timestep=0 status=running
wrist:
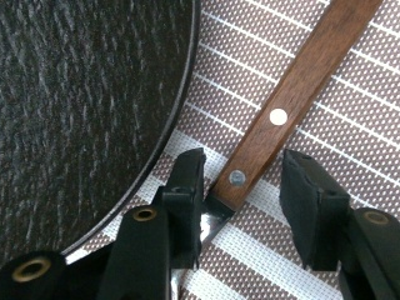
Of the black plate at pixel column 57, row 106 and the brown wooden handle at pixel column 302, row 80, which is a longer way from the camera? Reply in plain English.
Of the two, the black plate at pixel column 57, row 106 and the brown wooden handle at pixel column 302, row 80, the farther is the black plate.

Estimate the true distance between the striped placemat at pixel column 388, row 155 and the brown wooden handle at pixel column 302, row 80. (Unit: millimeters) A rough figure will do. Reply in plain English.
The striped placemat at pixel column 388, row 155 and the brown wooden handle at pixel column 302, row 80 are 52 mm apart.

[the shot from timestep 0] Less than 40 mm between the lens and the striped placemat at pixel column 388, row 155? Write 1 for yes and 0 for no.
0

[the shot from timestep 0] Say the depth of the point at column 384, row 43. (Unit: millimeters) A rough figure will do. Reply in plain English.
The point at column 384, row 43 sits 105 mm from the camera.

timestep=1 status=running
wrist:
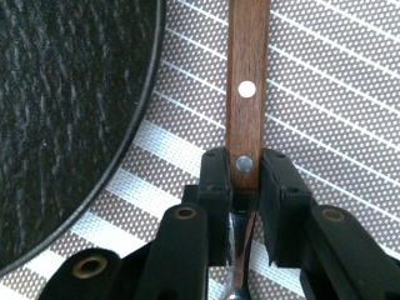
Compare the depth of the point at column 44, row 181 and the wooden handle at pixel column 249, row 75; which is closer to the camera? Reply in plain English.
Between the point at column 44, row 181 and the wooden handle at pixel column 249, row 75, the one that comes first in depth is the wooden handle at pixel column 249, row 75.

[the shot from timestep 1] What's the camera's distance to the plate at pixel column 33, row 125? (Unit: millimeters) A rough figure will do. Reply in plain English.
The plate at pixel column 33, row 125 sits 108 mm from the camera.

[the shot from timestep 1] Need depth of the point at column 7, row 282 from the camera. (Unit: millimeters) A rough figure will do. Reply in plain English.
The camera is separated from the point at column 7, row 282 by 122 mm.

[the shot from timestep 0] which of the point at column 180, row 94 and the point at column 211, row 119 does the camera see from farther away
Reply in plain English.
When the point at column 180, row 94 and the point at column 211, row 119 are compared by camera distance, the farther is the point at column 211, row 119.

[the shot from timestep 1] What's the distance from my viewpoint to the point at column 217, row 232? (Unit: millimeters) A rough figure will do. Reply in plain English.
Seen from the camera, the point at column 217, row 232 lies at a depth of 71 mm.

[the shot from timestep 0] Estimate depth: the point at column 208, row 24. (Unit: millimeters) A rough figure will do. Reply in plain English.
The distance from the camera to the point at column 208, row 24 is 120 mm.

